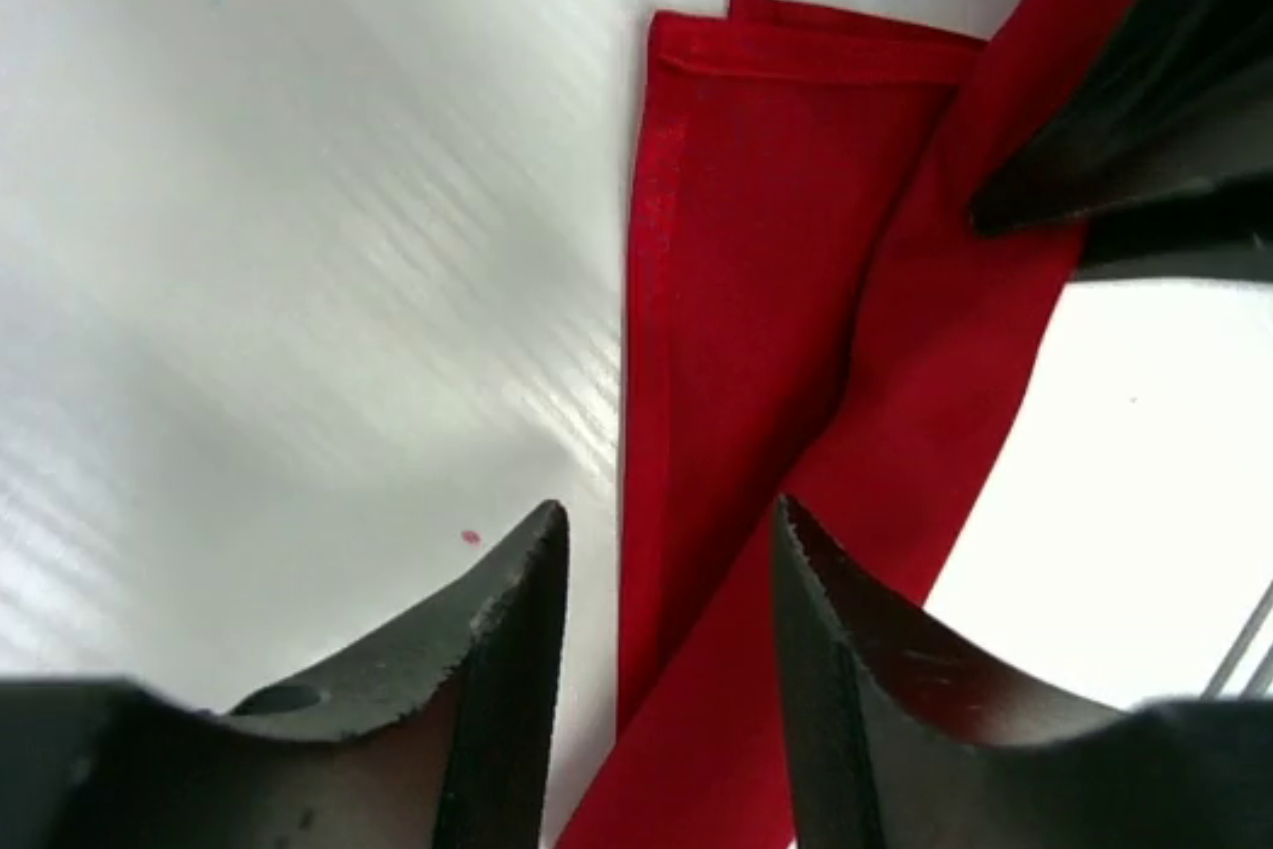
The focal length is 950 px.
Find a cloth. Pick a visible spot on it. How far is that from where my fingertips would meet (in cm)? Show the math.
Where the fingertips would meet: pixel (659, 518), depth ≈ 14.9 cm
Cloth: pixel (832, 345), depth ≈ 20.3 cm
Forward = object depth - fingertip depth = 20.3 - 14.9 = 5.4 cm
Right of the fingertips ≈ 3.6 cm
Down from the fingertips ≈ -3.0 cm
Straight-line distance = sqrt(forward^2 + right^2 + down^2) = sqrt(5.4^2 + 3.6^2 + (-3.0)^2) = 7.1 cm
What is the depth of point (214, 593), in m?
0.15
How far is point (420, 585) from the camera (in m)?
0.17
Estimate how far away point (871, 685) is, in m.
0.08
